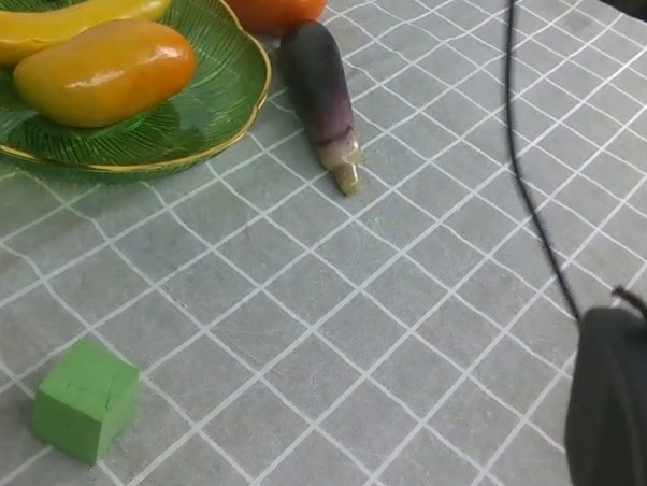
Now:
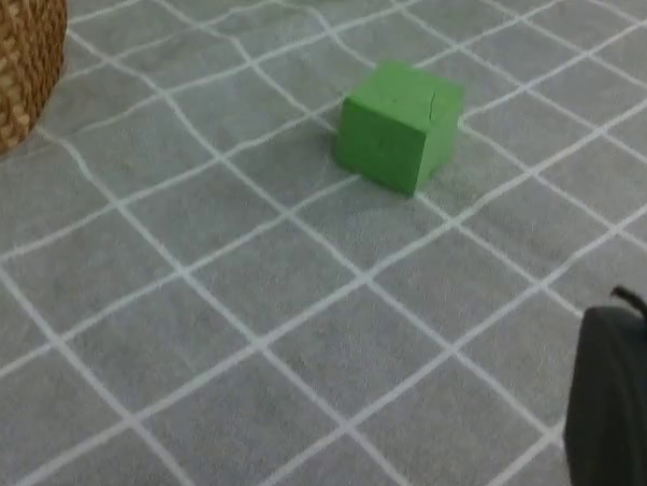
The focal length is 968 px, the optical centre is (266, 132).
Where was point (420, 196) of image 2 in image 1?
[101, 464]
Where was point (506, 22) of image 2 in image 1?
[200, 253]
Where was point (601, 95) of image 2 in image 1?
[265, 334]
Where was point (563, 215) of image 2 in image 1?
[215, 474]
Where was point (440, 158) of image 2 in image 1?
[120, 426]
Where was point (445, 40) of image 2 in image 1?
[145, 278]
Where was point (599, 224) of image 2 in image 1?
[242, 480]
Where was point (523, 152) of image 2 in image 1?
[193, 405]
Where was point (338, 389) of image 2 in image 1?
out of view
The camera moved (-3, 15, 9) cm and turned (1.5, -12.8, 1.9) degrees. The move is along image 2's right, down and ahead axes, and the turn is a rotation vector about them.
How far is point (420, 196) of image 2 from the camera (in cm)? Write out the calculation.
In image 1: (101, 464)
Lens distortion: small
Without the rotation = (101, 464) rotated by (-1.5, 12.8, -1.9) degrees = (330, 490)
Parallax in y = 490 - 196 = 294 px
Pixels from centre = 490 - 132 = 358 px
Depth = (focal length × move down - pixels from centre × move ahead) / parallax = (968 × 15 - 358 × 9) / 294 = (14520 - 3222) / 294 = 11298 / 294 = 38.4 cm
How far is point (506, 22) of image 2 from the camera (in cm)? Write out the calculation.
In image 1: (200, 253)
Lens distortion: small
Without the rotation = (200, 253) rotated by (-1.5, 12.8, -1.9) degrees = (422, 279)
Parallax in y = 279 - 22 = 257 px
Pixels from centre = 279 - 132 = 147 px
Depth = (focal length × move down - pixels from centre × move ahead) / parallax = (968 × 15 - 147 × 9) / 257 = (14520 - 1323) / 257 = 13197 / 257 = 51.4 cm
